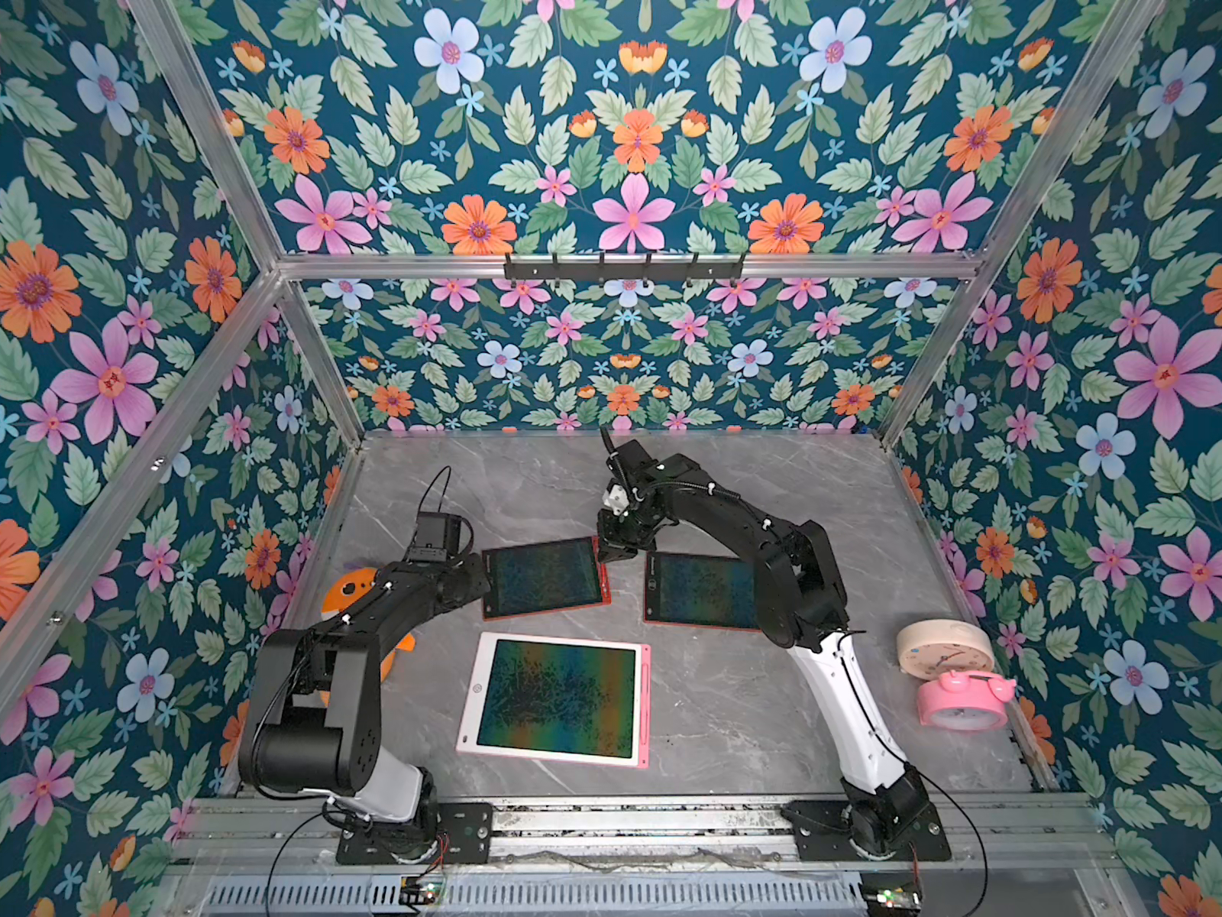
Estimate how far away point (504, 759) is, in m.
0.821
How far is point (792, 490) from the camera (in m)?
1.135
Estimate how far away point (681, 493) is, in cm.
74.8
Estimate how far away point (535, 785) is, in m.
0.800
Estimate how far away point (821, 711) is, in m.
0.671
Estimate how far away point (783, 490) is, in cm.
114.2
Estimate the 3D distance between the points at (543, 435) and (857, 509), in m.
0.672
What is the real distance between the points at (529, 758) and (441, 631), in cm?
25.7
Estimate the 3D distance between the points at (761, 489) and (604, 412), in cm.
37.1
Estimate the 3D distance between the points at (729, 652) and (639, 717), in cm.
18.9
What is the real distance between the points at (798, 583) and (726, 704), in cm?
30.9
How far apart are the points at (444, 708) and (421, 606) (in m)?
0.303
